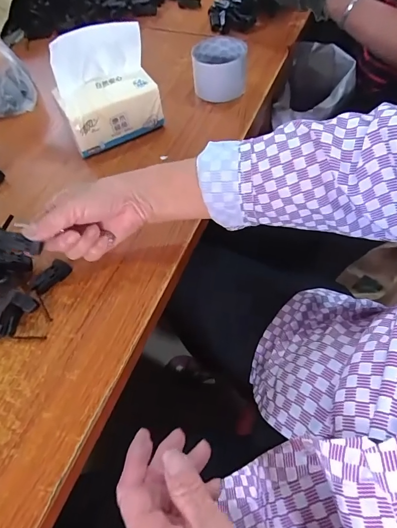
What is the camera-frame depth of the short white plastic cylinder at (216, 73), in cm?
59.7
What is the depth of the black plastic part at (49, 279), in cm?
43.0
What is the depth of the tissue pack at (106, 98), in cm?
52.4
